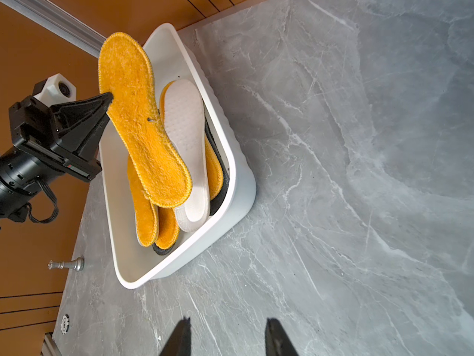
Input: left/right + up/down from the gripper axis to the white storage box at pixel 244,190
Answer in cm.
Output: Move the gripper 1.6 centimetres right and 4.0 centimetres down.
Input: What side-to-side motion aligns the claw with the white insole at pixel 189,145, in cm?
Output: 5.9 centimetres left.
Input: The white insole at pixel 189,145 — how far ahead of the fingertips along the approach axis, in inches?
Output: 11.6 inches in the pointing direction.
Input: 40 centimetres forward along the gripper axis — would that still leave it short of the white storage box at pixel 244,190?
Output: No
